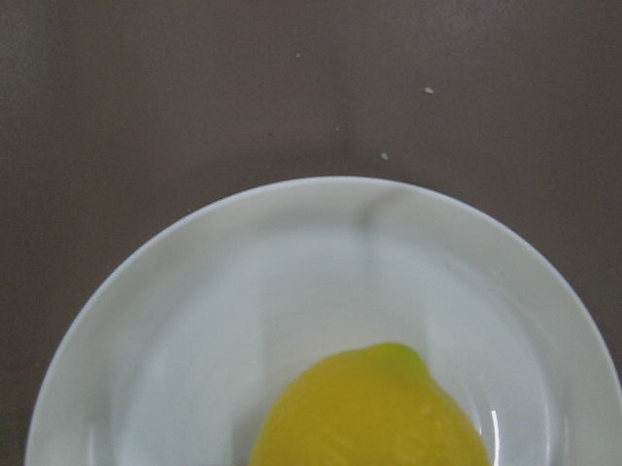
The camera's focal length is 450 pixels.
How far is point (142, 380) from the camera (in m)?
0.147
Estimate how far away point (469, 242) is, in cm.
14.7
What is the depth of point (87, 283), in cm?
15.1
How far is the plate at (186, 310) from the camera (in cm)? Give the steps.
True span ≈ 16.0 cm
Edges: (74, 321), (593, 321)
Span in the image = 593 - 74 = 519 px
Depth = focal length · true span / span in the image = 450 · 16.0 / 519 = 13.9 cm
